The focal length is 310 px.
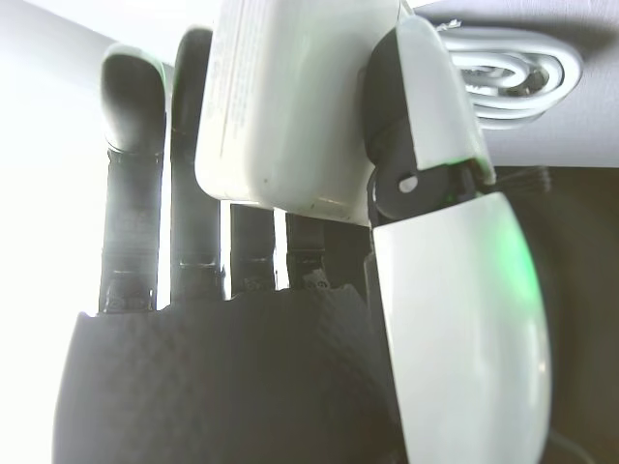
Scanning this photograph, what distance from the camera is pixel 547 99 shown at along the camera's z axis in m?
0.197

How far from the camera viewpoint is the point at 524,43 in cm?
17.0

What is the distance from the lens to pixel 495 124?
0.224m

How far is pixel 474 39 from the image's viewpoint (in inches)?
6.69

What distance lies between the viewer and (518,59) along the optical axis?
0.179 m
